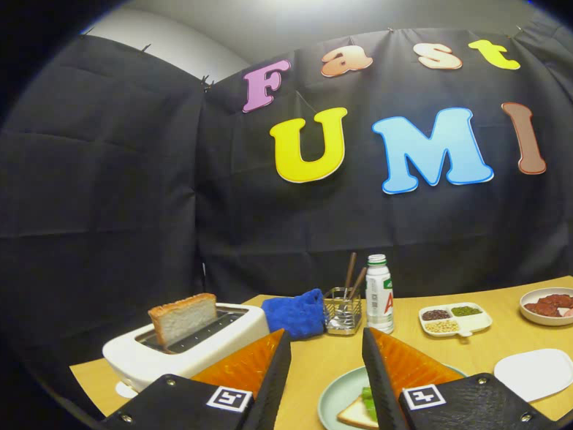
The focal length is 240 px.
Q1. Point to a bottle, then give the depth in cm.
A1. (378,293), 42.8 centimeters

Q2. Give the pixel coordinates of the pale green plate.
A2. (334,403)

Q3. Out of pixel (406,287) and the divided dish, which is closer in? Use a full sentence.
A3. From the camera's viewpoint, the closer of pixel (406,287) and the divided dish is the divided dish.

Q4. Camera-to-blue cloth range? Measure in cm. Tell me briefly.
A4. The blue cloth is at a depth of 50.7 centimeters.

